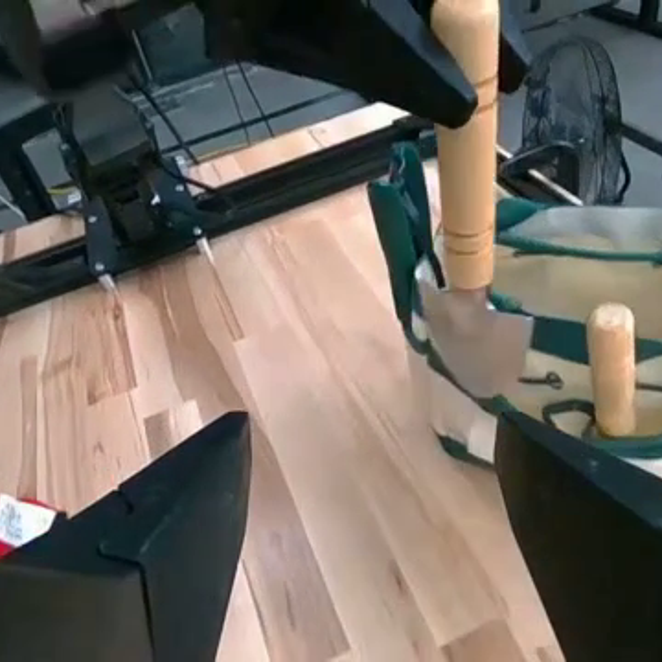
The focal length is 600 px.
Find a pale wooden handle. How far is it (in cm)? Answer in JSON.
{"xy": [469, 140], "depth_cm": 16.8}
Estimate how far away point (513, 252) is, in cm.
36.2
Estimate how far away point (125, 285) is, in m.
0.622
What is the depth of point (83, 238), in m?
0.672
